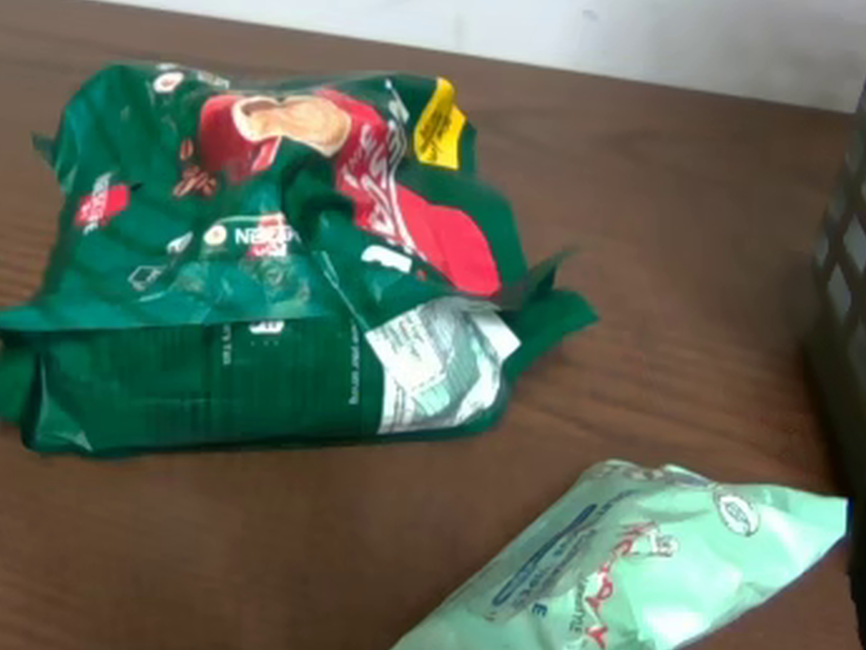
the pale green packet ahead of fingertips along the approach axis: 8.4 centimetres
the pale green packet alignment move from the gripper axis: 8.8 centimetres right, 10.0 centimetres down
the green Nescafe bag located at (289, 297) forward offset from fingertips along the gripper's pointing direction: 16.5 centimetres
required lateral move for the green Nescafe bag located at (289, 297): left
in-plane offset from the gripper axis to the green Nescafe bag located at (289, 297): 1.3 centimetres left, 7.1 centimetres down
